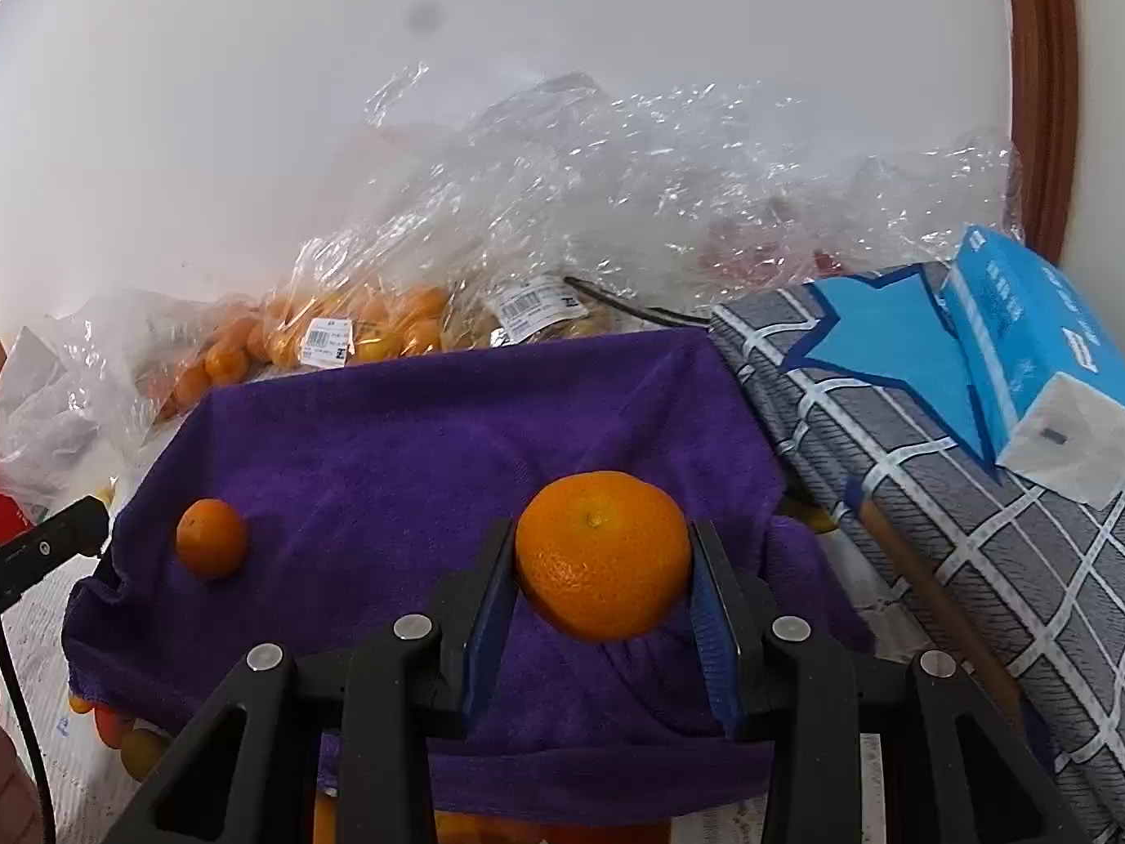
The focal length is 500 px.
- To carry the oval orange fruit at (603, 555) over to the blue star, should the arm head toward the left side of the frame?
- no
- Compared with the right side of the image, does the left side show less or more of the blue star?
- less
